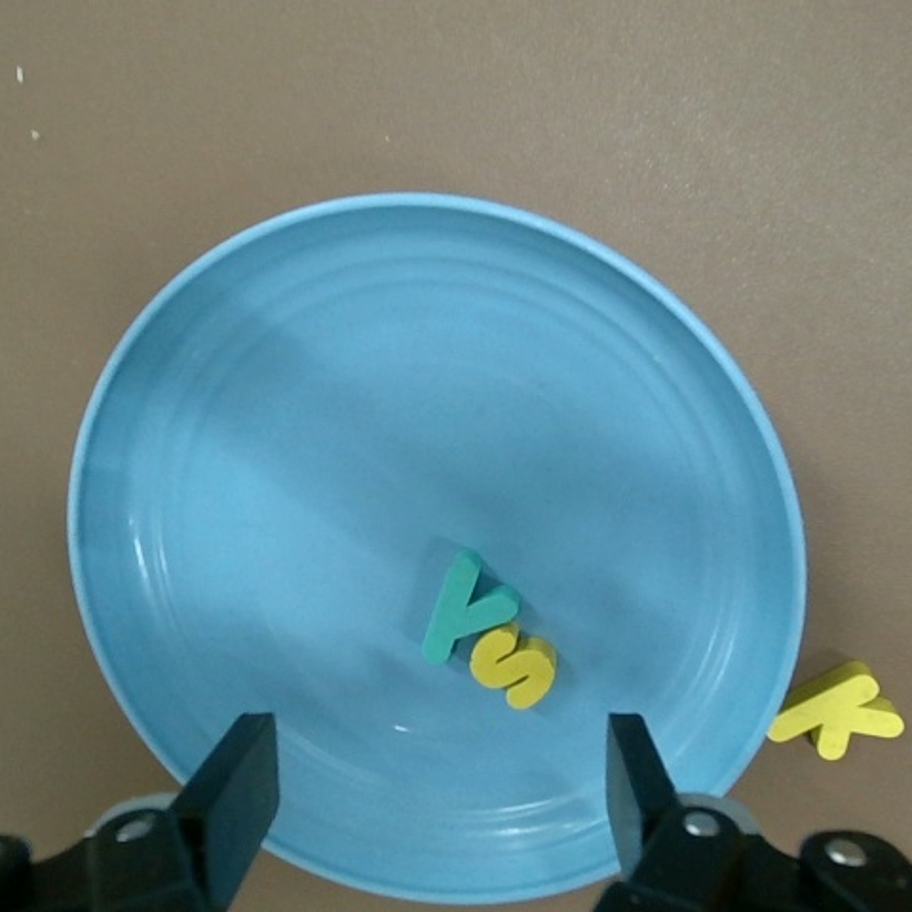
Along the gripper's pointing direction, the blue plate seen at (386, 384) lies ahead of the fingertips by 4.9 centimetres.
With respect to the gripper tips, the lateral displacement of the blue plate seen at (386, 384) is 1.8 centimetres to the left.
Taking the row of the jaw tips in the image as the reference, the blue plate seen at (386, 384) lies above it.
